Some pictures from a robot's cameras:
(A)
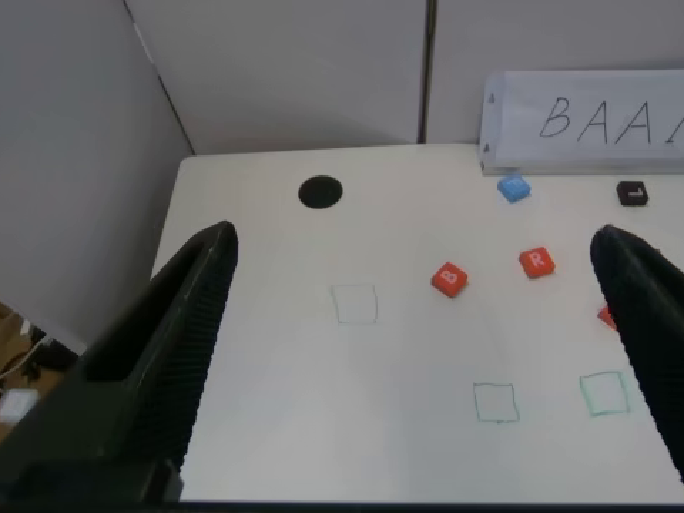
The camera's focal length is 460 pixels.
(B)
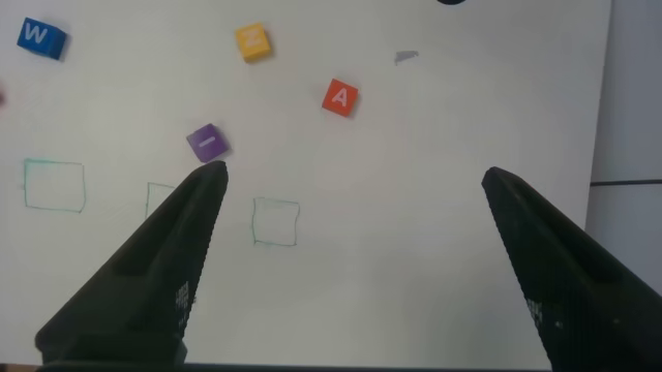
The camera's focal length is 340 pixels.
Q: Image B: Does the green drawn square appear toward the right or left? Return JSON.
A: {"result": "left"}
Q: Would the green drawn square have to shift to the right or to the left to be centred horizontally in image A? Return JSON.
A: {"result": "left"}
